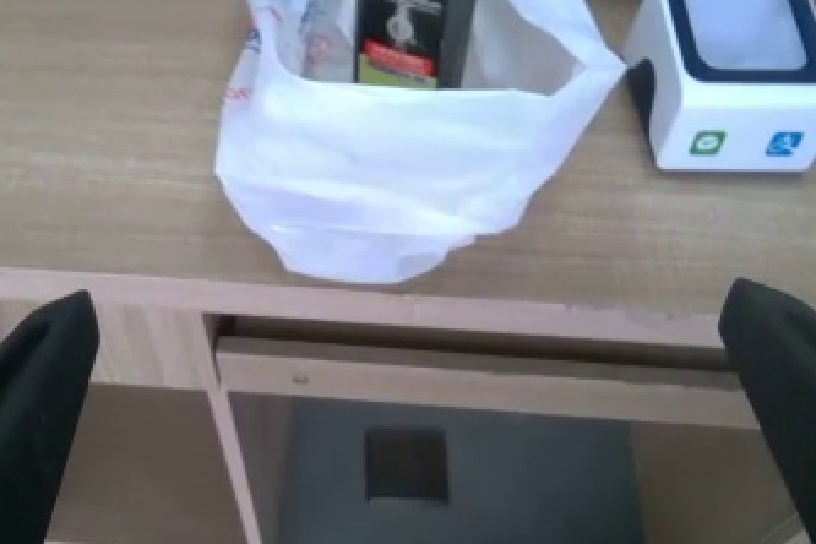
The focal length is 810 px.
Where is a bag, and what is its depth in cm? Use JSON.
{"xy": [371, 172], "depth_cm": 35.9}
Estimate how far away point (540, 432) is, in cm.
115.9
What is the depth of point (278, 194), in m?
0.387
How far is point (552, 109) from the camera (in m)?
0.346
